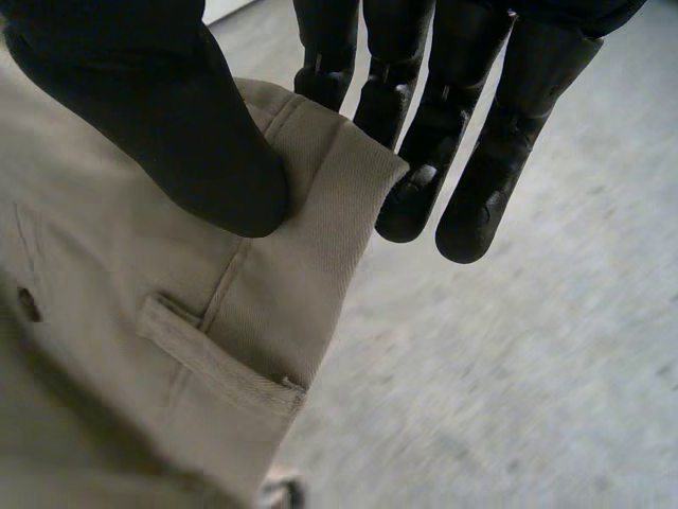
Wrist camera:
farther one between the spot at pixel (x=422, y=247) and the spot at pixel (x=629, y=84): The spot at pixel (x=629, y=84)
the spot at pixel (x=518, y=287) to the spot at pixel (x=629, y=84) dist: 561 mm
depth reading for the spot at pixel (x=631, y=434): 532 mm
